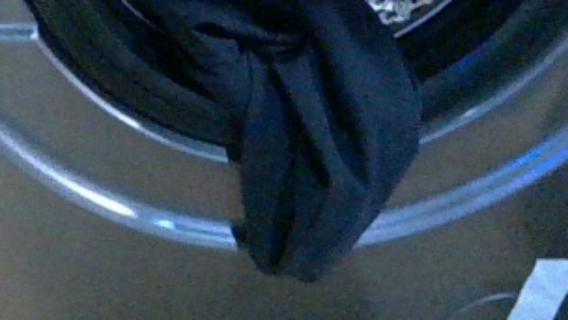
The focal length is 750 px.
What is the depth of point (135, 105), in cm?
52.2
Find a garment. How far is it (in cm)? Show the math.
Location: (309, 75)
Opposite edges: (233, 126), (402, 56)
Span in pixels = √((402 - 233)² + (126 - 56)²) = 183 px
Physical span ≈ 12.8 cm
Depth = focal length · physical span / span in pixels = 750 · 12.8 / 183 = 52.5 cm
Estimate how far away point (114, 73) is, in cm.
51.0
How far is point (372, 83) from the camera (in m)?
0.506
